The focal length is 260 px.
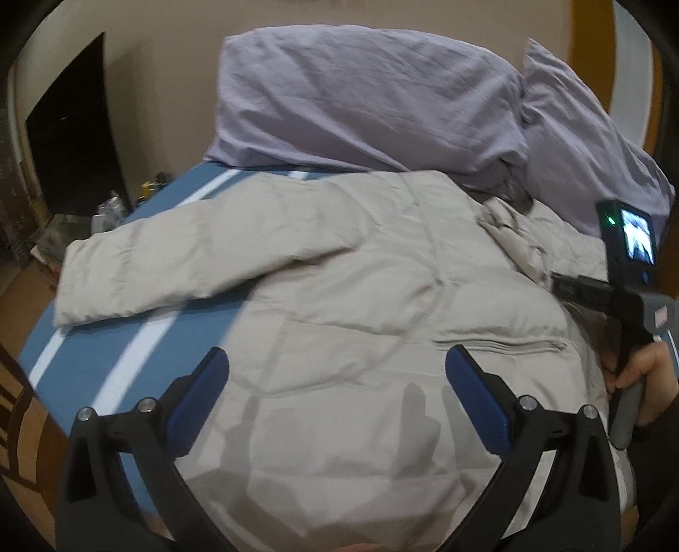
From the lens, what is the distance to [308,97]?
0.37 m

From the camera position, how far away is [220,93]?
406 millimetres

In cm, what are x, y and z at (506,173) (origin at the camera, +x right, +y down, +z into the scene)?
(33.2, -20.7, 40.9)

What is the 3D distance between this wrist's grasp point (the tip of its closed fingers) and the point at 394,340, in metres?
0.05

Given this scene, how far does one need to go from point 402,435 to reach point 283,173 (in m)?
0.43

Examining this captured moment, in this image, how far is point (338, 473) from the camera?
0.11m

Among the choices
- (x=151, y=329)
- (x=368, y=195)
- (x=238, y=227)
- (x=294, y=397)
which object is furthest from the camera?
(x=368, y=195)

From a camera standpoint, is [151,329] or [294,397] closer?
[294,397]

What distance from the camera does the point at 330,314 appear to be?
18.3 cm

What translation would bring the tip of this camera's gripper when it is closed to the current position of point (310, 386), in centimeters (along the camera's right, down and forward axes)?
(-1.6, 2.6, 0.7)

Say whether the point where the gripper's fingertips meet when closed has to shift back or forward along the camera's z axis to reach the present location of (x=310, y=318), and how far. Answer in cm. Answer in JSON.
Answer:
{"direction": "forward", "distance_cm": 5.1}

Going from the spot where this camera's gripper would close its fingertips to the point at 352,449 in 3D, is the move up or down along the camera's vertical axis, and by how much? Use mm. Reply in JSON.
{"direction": "down", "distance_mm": 54}

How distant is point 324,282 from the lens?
0.21 metres

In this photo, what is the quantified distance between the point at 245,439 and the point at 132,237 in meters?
0.28

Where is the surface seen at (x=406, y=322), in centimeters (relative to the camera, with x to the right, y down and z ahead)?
(4.8, 3.1, 17.9)

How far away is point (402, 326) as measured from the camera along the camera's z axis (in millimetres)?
175

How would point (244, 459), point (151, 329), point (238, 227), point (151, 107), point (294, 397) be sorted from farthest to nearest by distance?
point (151, 107) > point (238, 227) > point (151, 329) > point (294, 397) > point (244, 459)

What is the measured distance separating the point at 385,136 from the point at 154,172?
849mm

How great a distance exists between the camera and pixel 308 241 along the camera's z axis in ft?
0.72

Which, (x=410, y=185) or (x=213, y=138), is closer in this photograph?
(x=410, y=185)

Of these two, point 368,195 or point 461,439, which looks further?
point 368,195

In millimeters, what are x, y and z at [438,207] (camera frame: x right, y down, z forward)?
(136, -97, 329)

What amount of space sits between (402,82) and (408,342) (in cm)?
41.1

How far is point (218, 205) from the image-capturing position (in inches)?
11.12

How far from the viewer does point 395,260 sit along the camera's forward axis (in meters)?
0.23

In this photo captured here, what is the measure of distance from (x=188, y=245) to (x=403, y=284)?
8.40 inches

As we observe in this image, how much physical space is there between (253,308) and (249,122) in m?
0.39
